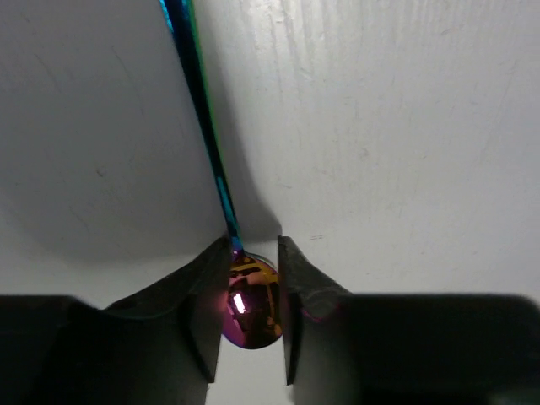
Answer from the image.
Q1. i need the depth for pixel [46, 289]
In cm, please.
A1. Around 14.1 cm

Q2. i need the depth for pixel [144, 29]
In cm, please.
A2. Around 8.1 cm

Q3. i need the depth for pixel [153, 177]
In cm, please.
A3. Around 11.2 cm

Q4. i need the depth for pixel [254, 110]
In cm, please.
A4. Around 10.3 cm

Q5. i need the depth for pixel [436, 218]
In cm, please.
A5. Around 16.3 cm

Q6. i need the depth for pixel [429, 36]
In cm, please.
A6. Around 9.8 cm

